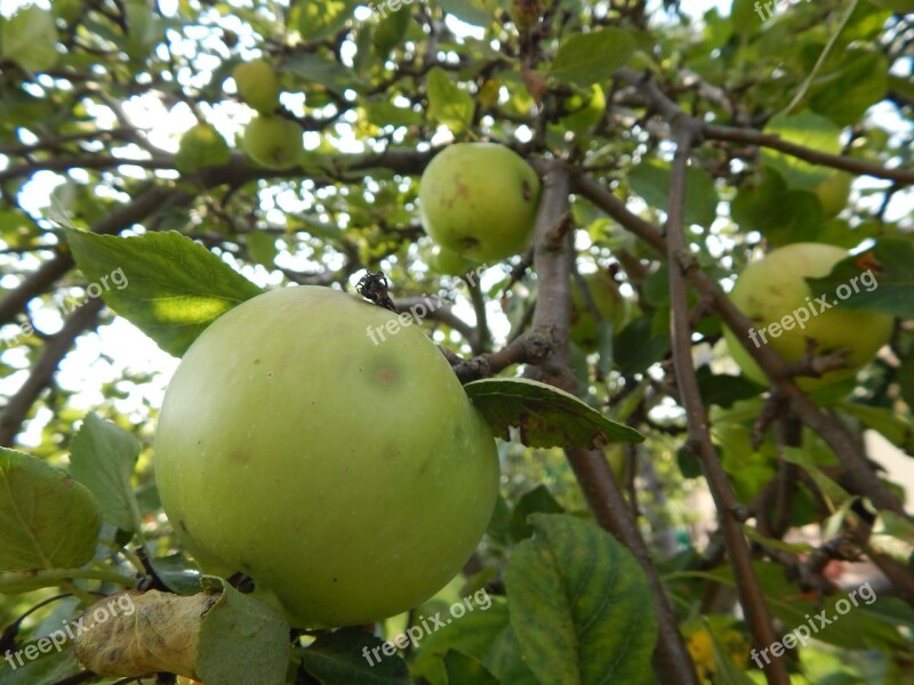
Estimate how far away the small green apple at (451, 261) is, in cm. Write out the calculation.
Opposite edges: (430, 255), (472, 272)
Physical size ≈ 3.9 cm
Apparent size = √((472 − 430)² + (272 − 255)²) = 45 px
Focal length ≈ 680 px
Depth = focal length × physical size ÷ apparent size = 680 × 3.9 ÷ 45 = 58.9 cm
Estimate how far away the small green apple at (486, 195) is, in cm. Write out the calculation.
Opposite edges: (418, 194), (540, 194)
Physical size ≈ 8.2 cm
Apparent size = 540 − 418 = 122 px
Depth = focal length × physical size ÷ apparent size = 680 × 8.2 ÷ 122 = 45.7 cm
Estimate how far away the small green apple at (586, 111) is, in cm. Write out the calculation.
Opposite edges: (599, 83), (566, 129)
Physical size ≈ 3.9 cm
Apparent size = √((599 − 566)² + (129 − 83)²) = 57 px
Depth = focal length × physical size ÷ apparent size = 680 × 3.9 ÷ 57 = 46.5 cm
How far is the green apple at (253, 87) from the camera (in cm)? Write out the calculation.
Opposite edges: (260, 59), (261, 114)
Physical size ≈ 4.5 cm
Apparent size = √((261 − 260)² + (114 − 59)²) = 55 px
Depth = focal length × physical size ÷ apparent size = 680 × 4.5 ÷ 55 = 55.6 cm
